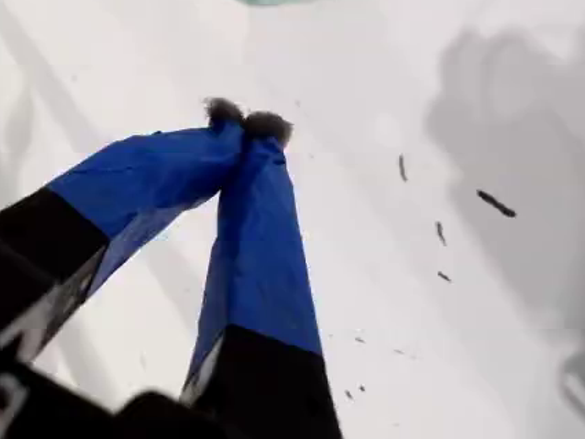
[INFO] distance camera to the surface at [160, 269]: 0.382 meters
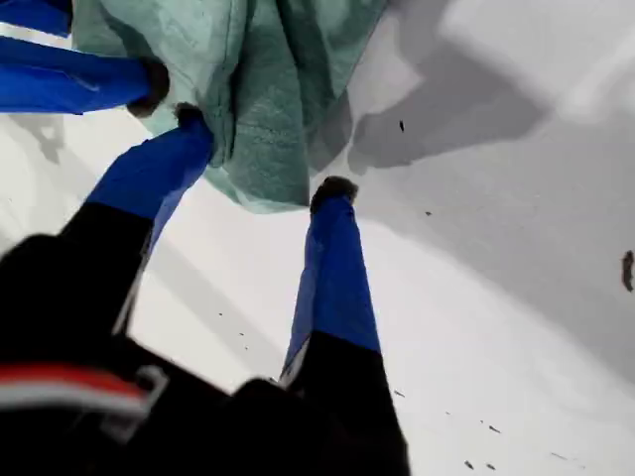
[INFO] distance camera to the surface at [545, 209]: 0.122 meters
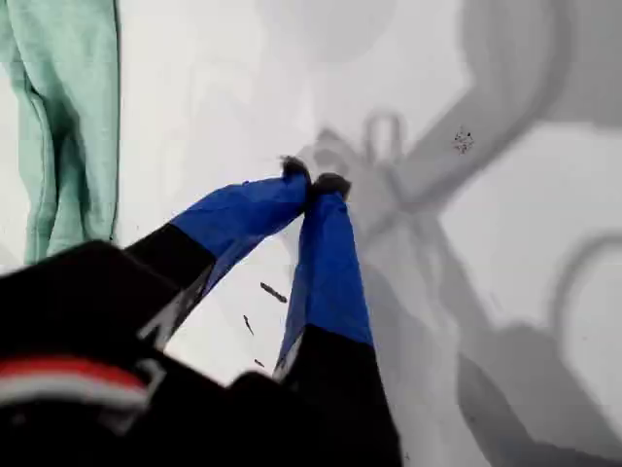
[INFO] distance camera to the surface at [539, 353]: 0.135 meters
